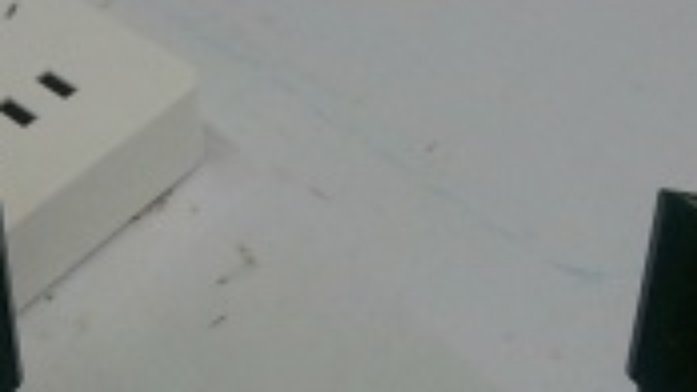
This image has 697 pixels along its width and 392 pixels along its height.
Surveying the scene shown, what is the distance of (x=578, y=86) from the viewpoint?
292mm

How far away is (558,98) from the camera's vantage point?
0.287 m

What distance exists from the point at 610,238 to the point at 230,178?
10.8 cm

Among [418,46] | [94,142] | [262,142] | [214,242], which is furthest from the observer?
[418,46]

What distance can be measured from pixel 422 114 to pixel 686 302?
176 millimetres

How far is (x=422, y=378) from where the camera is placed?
8.41 inches

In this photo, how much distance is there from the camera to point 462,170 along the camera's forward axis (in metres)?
0.262

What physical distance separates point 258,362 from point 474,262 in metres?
0.067

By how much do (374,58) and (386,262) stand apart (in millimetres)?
84

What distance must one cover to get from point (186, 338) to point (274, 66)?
0.352ft

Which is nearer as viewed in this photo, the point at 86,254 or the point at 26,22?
the point at 86,254

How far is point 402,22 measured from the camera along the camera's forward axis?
30.7cm

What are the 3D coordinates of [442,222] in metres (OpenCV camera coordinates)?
(0.026, 0.008, 0.248)

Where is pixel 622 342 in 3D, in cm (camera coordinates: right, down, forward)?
(6.9, 3.8, 22.7)

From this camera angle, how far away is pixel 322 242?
240 mm

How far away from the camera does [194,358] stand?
211mm

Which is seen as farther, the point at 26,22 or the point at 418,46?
the point at 418,46

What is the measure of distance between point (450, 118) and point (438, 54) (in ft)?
0.099

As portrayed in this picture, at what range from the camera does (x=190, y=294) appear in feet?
0.734

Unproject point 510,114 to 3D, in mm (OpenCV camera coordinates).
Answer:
(49, -25, 281)

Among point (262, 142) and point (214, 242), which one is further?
point (262, 142)

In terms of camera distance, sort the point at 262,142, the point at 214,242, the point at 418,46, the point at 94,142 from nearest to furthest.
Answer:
the point at 94,142, the point at 214,242, the point at 262,142, the point at 418,46

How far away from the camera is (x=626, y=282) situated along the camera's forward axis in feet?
0.789
